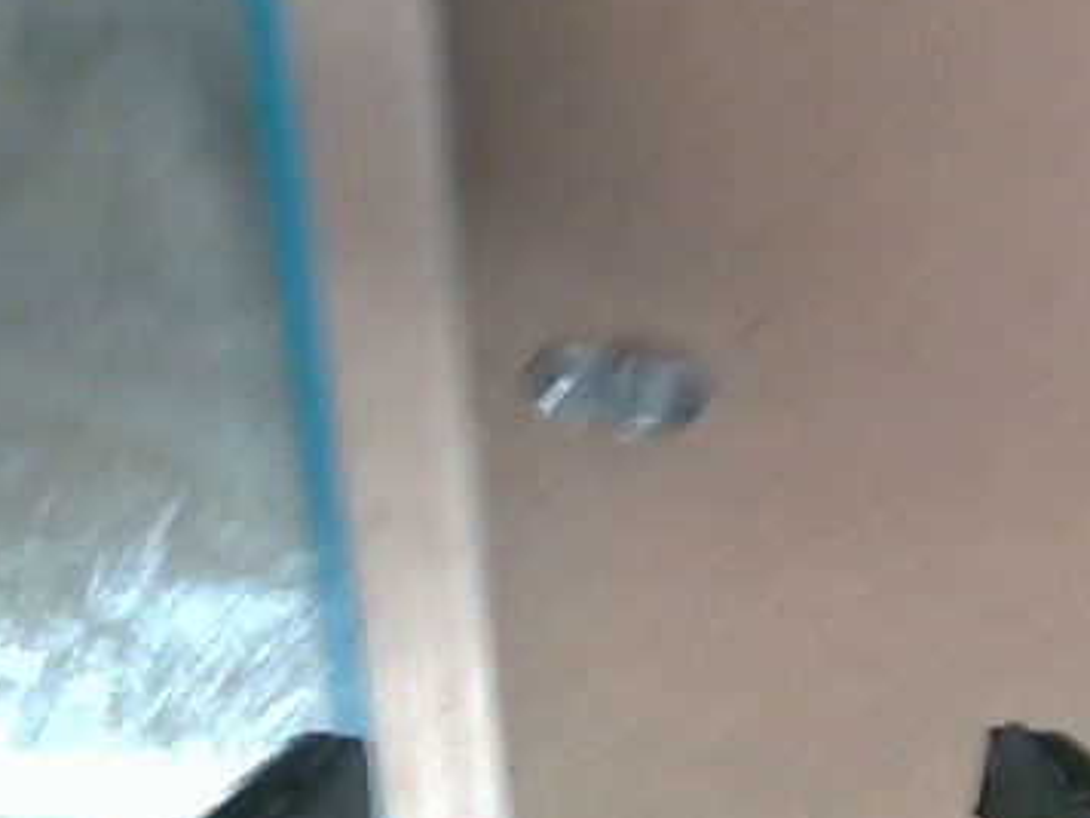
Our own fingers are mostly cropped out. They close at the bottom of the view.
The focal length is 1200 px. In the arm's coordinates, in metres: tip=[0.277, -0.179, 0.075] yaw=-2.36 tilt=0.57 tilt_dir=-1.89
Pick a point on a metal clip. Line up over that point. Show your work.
Metal clip: pixel (613, 387)
Going straight down, the gripper lands at: (439, 573)
Offset right in the image ≈ 0.023 m
Offset up in the image ≈ 0.021 m
Image right, in the arm's axes = (cos(yaw), sin(yaw)) = (cos(-2.36), sin(-2.36)) = (-0.710, -0.704)
Image up, in the arm's axes = (-sin(yaw), cos(yaw)) = (0.704, -0.710)
Move = offset right × image right + offset up × image up = 0.023 × (-0.710, -0.704) + 0.021 × (0.704, -0.710) = (-0.002, -0.031) m
Goal = tip + move = (0.277, -0.179) + (-0.002, -0.031) = (0.275, -0.210) m
Length of the move = √((-0.002)² + (-0.031)²) = 0.031 m
Lined up already (within 0.02 m)? 0.031 ≥ 0.02, so no
